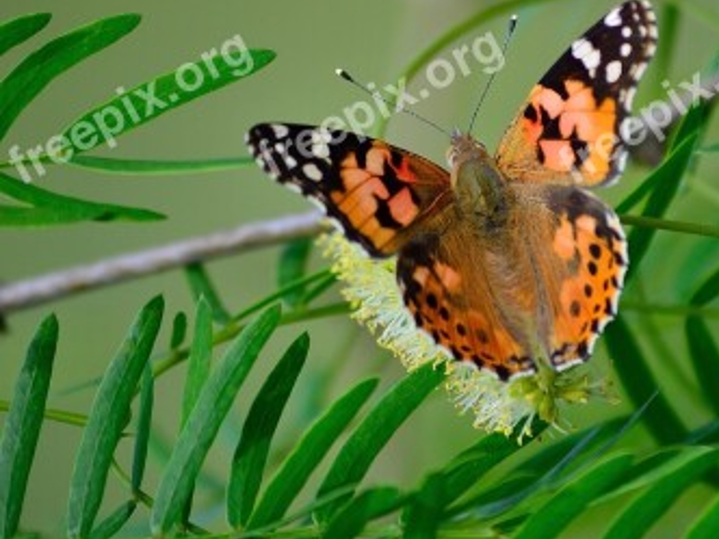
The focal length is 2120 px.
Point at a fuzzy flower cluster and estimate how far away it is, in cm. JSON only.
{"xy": [423, 349], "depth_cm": 26.8}
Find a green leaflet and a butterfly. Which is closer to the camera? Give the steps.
Green leaflet: at (109, 421), depth: about 23.7 cm
Butterfly: at (494, 208), depth: about 28.5 cm
Comparison: 23.7 < 28.5
Answer: green leaflet
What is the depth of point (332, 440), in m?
0.24
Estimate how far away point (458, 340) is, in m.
0.25
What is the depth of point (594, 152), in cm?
27.3
